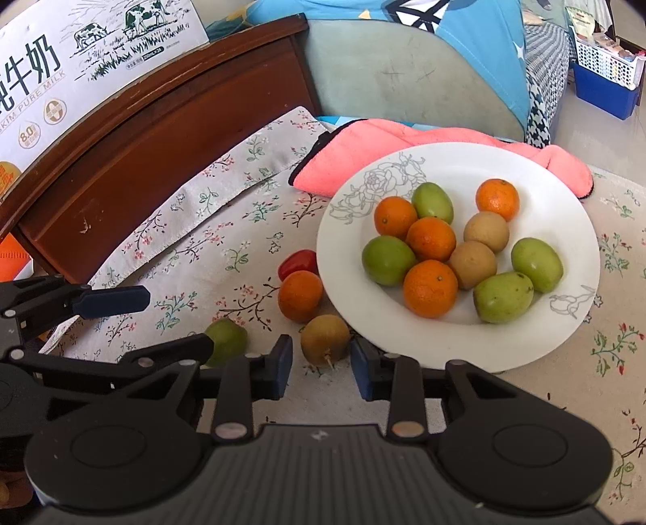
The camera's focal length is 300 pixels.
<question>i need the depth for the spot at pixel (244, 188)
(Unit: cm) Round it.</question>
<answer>The spot at pixel (244, 188) sits about 33 centimeters away.</answer>
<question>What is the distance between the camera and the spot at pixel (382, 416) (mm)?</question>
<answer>Approximately 140 millimeters.</answer>
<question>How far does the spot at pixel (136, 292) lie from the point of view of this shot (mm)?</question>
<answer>The depth is 176 millimeters.</answer>
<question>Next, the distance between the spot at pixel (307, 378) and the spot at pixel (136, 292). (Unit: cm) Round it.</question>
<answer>Straight line: 13 centimeters.</answer>
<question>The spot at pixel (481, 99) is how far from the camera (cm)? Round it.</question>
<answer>27 centimeters from the camera.</answer>
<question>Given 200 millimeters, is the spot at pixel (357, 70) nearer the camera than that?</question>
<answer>No.</answer>
